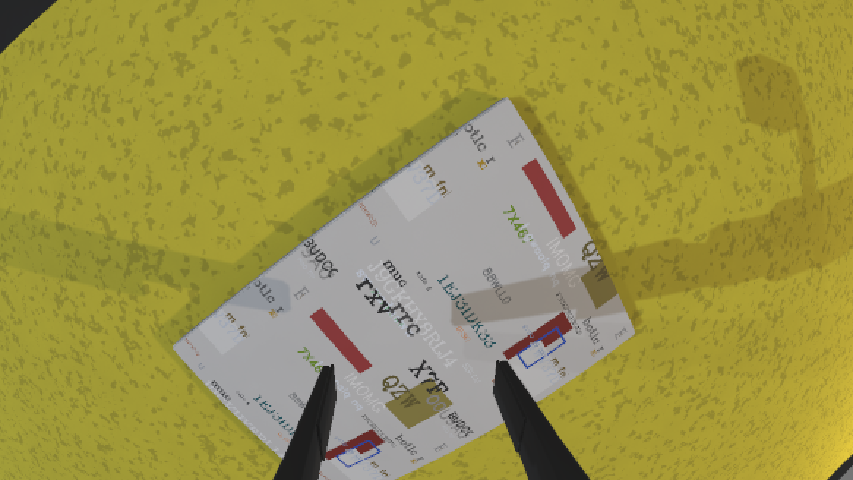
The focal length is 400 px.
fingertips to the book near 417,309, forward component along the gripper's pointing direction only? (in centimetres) 5.3 centimetres
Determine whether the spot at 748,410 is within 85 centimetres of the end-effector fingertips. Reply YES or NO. YES
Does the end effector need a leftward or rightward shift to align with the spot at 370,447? left
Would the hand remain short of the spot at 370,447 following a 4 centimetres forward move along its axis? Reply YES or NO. YES
